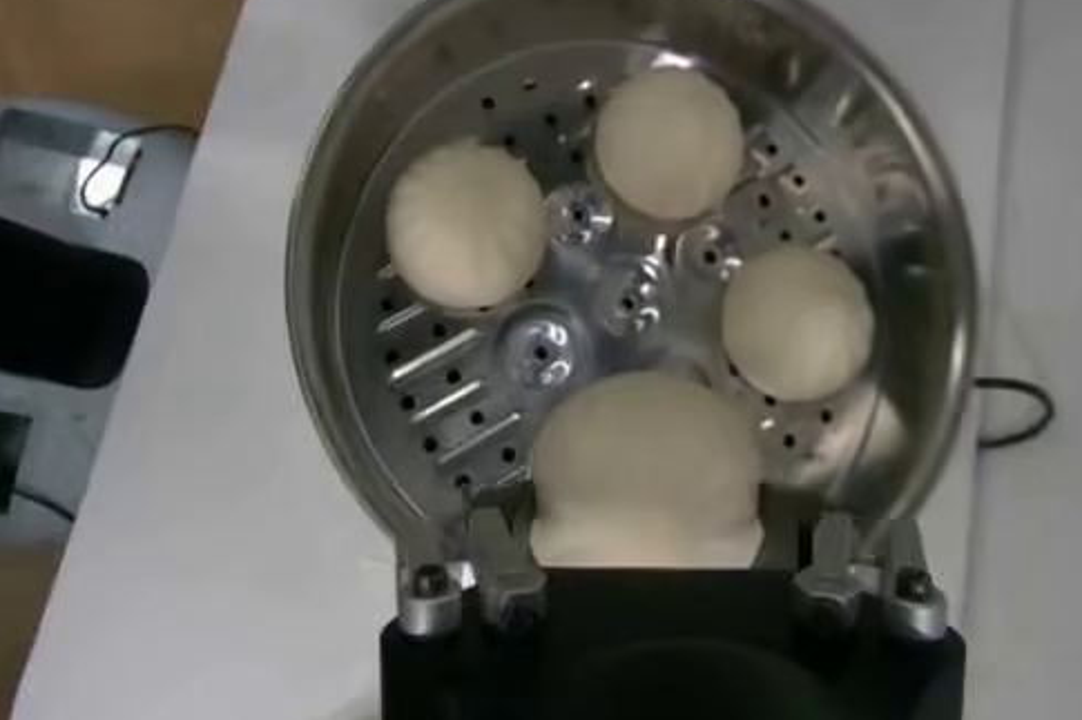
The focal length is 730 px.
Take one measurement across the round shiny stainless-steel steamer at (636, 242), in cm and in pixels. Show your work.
Real size ~ 28.6 cm
Edges: (287, 252), (968, 233)
Size in pixels = sqrt((968 - 287)**2 + (252 - 233)**2) = 681 px
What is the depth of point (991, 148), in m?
0.594
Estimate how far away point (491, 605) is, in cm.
14.4
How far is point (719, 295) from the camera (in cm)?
37.6
